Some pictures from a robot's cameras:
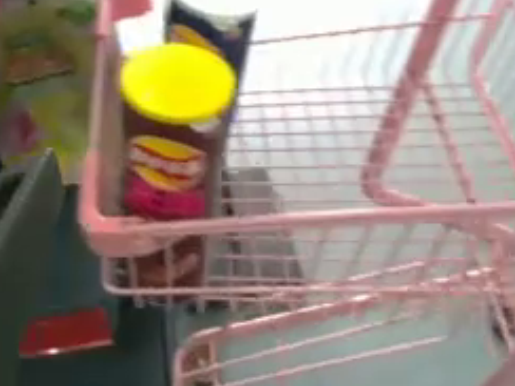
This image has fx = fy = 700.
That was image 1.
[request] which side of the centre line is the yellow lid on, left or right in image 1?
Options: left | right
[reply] left
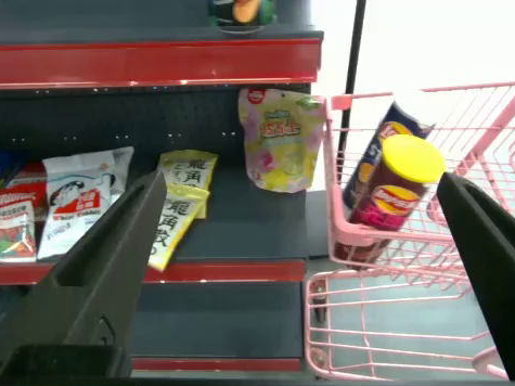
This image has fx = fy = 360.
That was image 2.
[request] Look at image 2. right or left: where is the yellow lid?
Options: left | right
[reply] right
